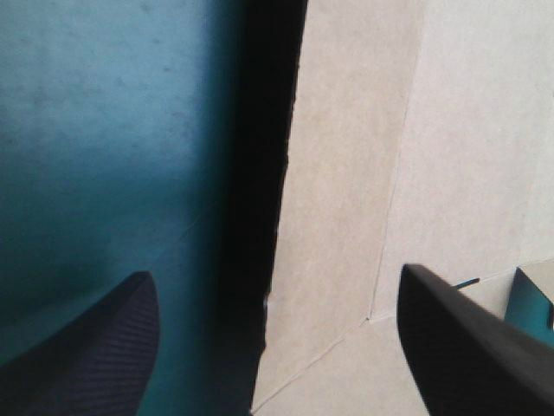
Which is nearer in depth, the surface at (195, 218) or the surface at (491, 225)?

The surface at (195, 218).

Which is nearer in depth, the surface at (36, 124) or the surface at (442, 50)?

The surface at (36, 124).

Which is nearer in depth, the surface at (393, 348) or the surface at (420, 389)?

The surface at (420, 389).

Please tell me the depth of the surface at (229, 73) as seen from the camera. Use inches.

5.9 in.

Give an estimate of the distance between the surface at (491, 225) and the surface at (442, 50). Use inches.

5.6 in.

